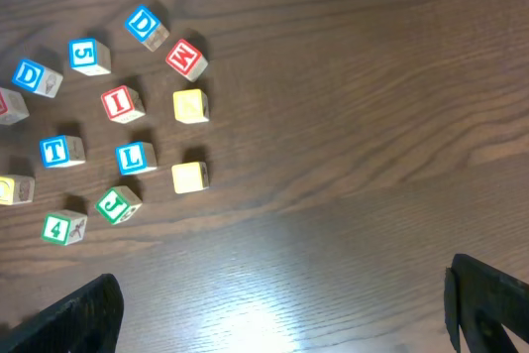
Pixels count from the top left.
the green-framed cube at (x=120, y=203) real width = 38 mm.
